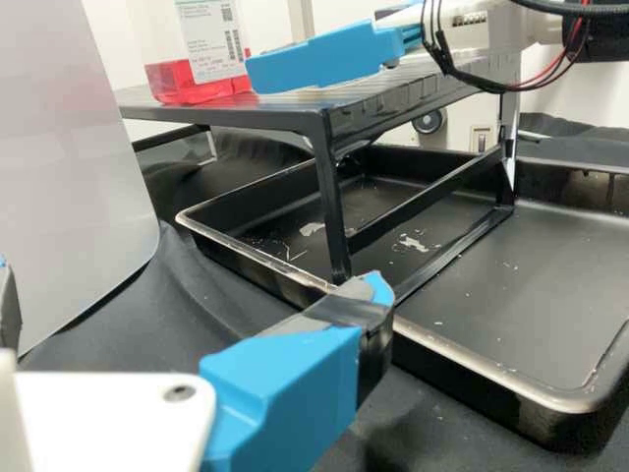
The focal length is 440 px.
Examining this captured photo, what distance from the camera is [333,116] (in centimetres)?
22.8

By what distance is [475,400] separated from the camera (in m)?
0.211

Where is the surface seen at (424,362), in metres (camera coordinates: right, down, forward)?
(0.057, 0.063, 0.223)

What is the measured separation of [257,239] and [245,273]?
0.077 meters

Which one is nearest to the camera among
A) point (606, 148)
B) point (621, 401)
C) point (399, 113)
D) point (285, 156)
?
point (621, 401)

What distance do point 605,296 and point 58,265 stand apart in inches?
14.89

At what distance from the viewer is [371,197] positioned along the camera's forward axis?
0.485 metres

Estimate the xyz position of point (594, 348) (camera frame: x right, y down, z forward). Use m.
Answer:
(0.156, 0.061, 0.246)

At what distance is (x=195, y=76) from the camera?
322 millimetres

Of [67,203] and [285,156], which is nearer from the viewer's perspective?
[67,203]

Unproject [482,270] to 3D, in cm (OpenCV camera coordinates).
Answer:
(12.6, 2.5, 32.8)

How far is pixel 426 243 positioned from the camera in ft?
1.236

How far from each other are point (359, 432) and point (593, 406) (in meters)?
0.101

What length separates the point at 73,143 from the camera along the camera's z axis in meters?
0.335

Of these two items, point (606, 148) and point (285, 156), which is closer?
point (606, 148)

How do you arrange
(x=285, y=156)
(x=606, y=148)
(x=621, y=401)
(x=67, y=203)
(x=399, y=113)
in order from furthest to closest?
(x=285, y=156) → (x=606, y=148) → (x=67, y=203) → (x=399, y=113) → (x=621, y=401)

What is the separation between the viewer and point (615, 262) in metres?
0.313

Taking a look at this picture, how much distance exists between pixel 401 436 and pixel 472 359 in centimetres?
5.1

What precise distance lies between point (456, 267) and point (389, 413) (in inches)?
5.82

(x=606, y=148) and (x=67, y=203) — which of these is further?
(x=606, y=148)

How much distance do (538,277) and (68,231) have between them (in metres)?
0.345

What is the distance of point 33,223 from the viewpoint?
314mm

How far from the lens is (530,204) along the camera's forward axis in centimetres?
40.7
